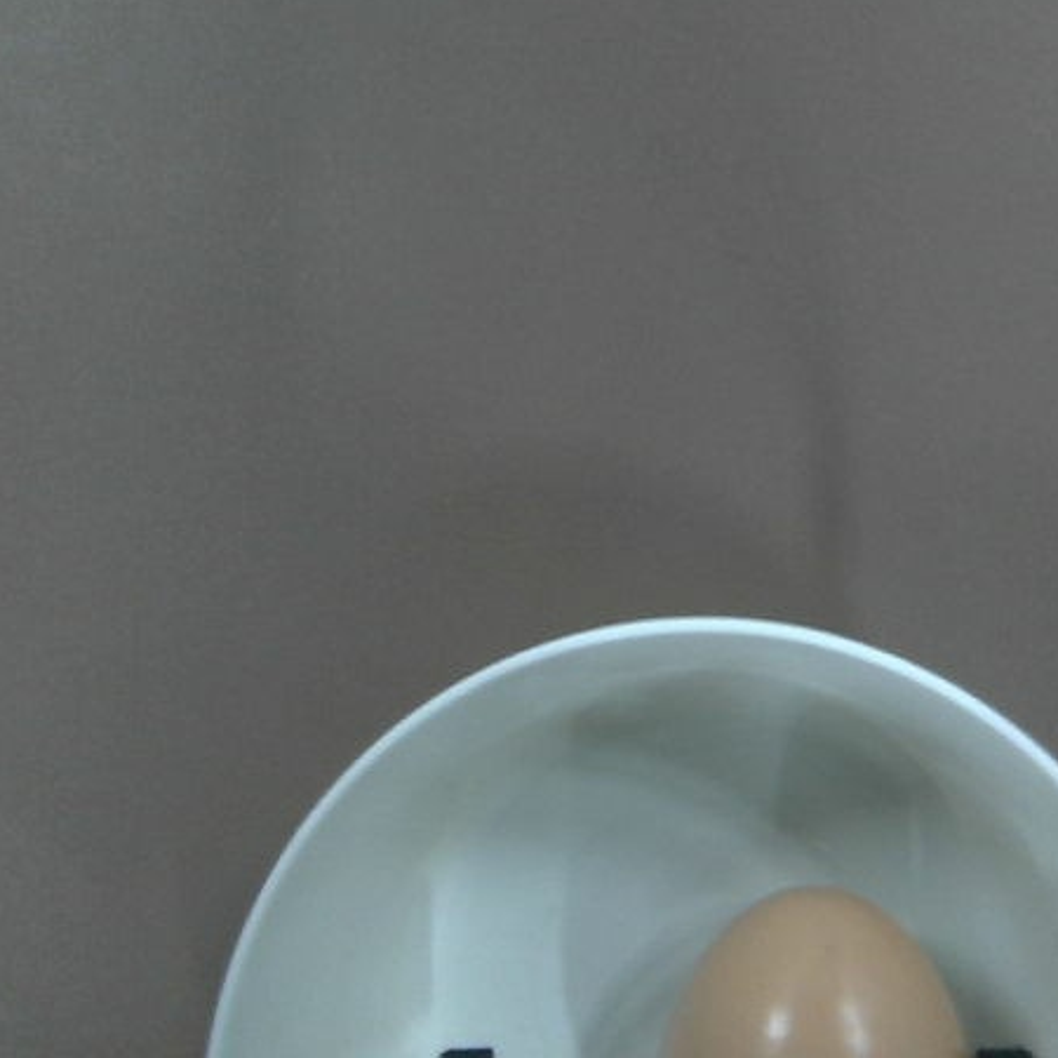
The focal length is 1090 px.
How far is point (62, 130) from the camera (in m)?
0.19
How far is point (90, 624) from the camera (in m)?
0.18
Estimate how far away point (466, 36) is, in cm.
18.5
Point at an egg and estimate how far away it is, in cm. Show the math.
Location: (814, 974)
Edges: (694, 973), (936, 973)
Size in the image = 936 − 694 = 242 px
Actual size ≈ 3.3 cm
Depth = focal length × actual size / size in the image = 1090 × 3.3 / 242 = 14.9 cm
